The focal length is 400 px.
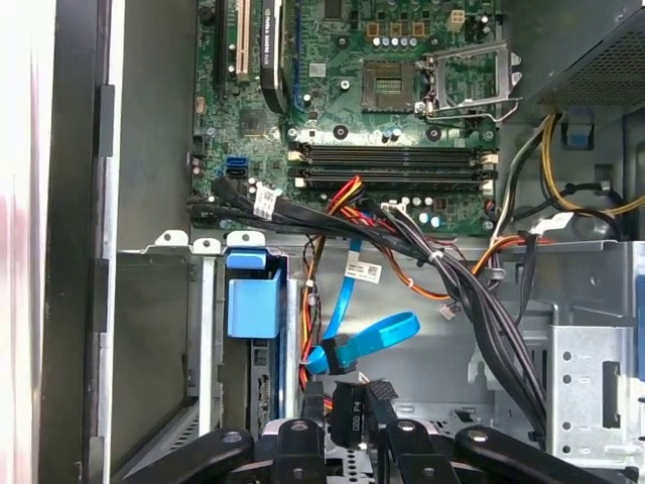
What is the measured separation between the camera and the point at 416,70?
12.63 inches

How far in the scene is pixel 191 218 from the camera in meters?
0.321

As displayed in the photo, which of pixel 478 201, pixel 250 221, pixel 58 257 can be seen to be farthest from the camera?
pixel 478 201

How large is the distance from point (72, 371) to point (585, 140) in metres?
0.384

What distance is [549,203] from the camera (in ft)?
0.967

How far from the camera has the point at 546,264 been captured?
237 mm

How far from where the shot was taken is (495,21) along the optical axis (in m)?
0.321

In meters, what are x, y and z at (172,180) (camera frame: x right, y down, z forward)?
(-0.105, -0.047, 0.284)

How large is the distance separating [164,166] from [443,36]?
242mm

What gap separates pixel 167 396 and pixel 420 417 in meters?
0.196

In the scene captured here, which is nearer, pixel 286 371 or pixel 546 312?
pixel 286 371

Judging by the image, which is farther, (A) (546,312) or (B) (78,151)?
(A) (546,312)

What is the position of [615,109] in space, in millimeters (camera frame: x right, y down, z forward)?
(220, -102, 295)

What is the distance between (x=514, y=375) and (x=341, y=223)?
127 mm

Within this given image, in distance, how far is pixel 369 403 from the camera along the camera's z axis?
0.461 ft

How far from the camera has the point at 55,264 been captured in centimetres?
16.6

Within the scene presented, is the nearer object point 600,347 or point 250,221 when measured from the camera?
point 600,347

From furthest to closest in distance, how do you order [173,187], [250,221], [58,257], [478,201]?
1. [478,201]
2. [173,187]
3. [250,221]
4. [58,257]

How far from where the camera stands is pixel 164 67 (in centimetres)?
26.4

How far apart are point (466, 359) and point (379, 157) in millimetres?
180

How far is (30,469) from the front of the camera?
34.4cm

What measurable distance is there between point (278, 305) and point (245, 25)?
24.4 cm

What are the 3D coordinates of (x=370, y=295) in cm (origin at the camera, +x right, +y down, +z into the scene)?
(4.2, 4.1, 33.4)
